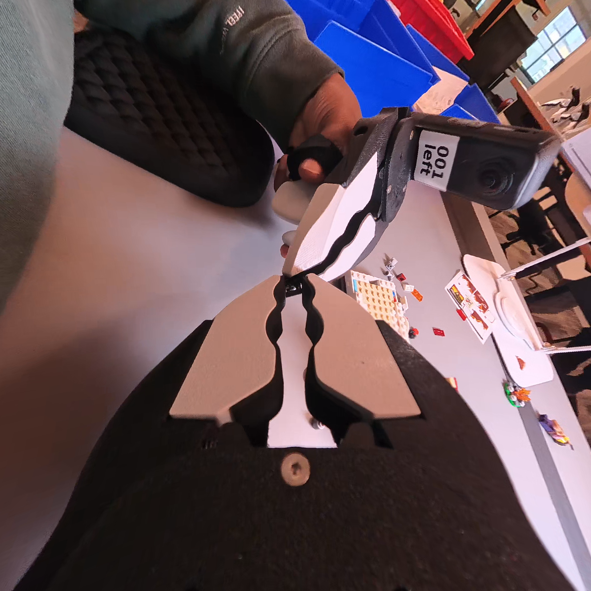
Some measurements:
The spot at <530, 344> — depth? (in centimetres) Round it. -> About 42 cm.
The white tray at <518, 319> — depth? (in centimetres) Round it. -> About 43 cm.
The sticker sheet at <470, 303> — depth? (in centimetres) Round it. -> About 39 cm.
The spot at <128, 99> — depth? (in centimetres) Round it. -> About 20 cm.
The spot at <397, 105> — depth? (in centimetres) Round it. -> About 43 cm.
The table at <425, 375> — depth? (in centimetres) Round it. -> About 7 cm.
